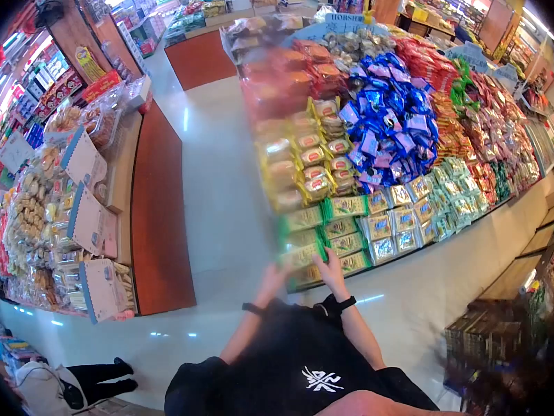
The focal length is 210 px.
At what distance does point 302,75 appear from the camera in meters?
0.533

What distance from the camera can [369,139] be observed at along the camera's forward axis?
1.791 ft

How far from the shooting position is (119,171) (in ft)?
2.868

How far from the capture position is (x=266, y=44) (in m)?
0.569

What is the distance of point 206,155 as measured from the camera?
1892 mm

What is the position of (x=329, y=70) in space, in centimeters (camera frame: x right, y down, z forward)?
(15.3, -40.5, 51.7)

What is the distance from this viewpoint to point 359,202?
0.625 metres

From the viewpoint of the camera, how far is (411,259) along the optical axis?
129.9 centimetres

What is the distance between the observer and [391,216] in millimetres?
641

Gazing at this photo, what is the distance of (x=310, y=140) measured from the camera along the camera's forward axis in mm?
579

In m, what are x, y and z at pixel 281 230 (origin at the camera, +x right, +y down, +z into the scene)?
(0.014, 0.072, 0.691)
